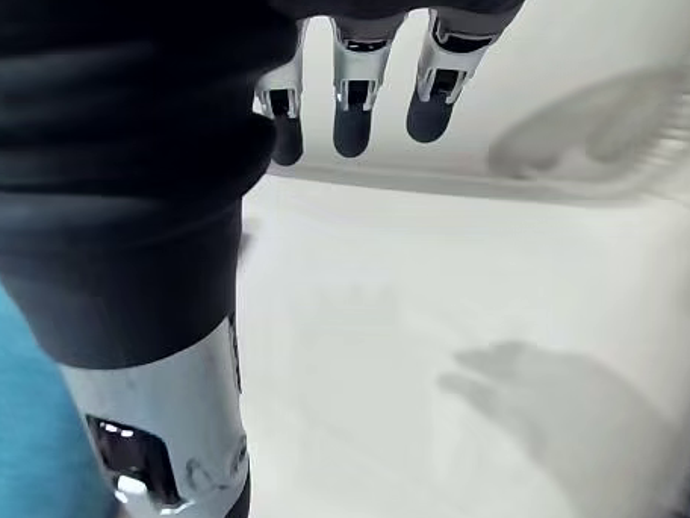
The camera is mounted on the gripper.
(1) Less than 4.6 in from the camera: is that where pixel column 52, row 324 is? Write 1 for yes and 0 for no.
Solution: 1
(2) For this photo, is pixel column 153, row 373 or pixel column 310, row 458 closer to the camera?
Solution: pixel column 153, row 373
(3) Could you tell me how far apart pixel column 52, row 324 and pixel column 645, row 238 really are? Give it in inches. Leave out the unit.
Solution: 11.2
(4) What's the distance to pixel column 99, row 226 from the camera position? Give it in inches. Leave out the unit.
Solution: 2.0
(5) What is the distance between pixel column 310, row 458 and pixel column 392, row 279, measured point to point? Give it in inches. Leave out the unit.
Solution: 5.3
(6) Who is nearer to the camera, pixel column 645, row 238 or pixel column 392, row 279?
Solution: pixel column 645, row 238
(7) How far away from the viewer does pixel column 463, row 347 sit? Give it in inches. Leave out the unit.
Solution: 11.3
